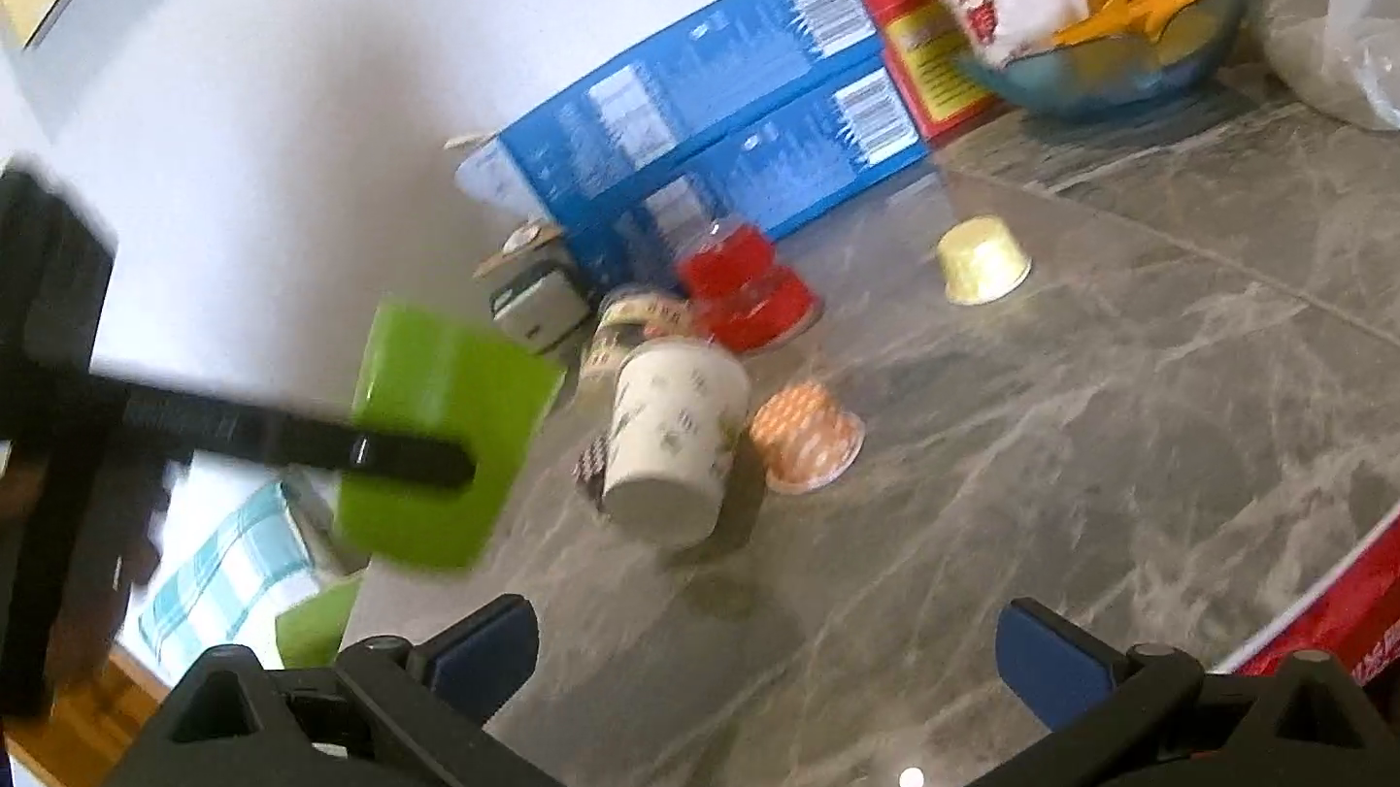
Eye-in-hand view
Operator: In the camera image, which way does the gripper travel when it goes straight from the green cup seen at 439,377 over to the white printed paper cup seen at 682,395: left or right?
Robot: right
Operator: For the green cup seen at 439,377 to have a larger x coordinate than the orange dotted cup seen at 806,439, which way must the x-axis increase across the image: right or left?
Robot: left
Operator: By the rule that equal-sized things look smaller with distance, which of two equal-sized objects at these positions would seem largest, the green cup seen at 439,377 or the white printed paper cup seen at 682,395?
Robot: the green cup
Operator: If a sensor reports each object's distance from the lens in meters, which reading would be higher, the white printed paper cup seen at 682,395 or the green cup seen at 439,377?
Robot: the white printed paper cup
